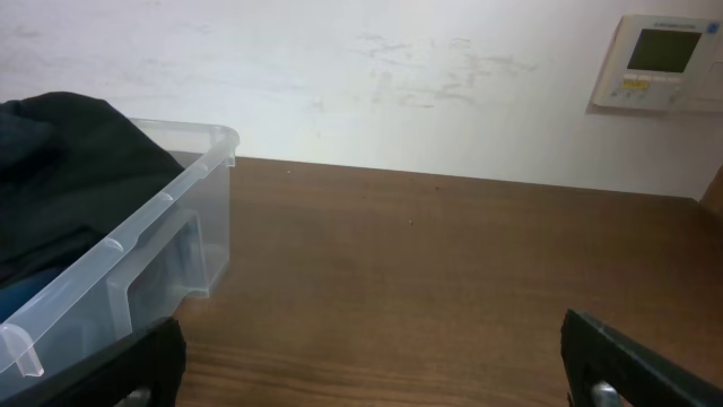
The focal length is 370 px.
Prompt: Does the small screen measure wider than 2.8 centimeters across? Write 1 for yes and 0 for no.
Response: 1

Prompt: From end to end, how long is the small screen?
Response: 7.9 centimeters

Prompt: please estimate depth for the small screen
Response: 51.7 centimeters

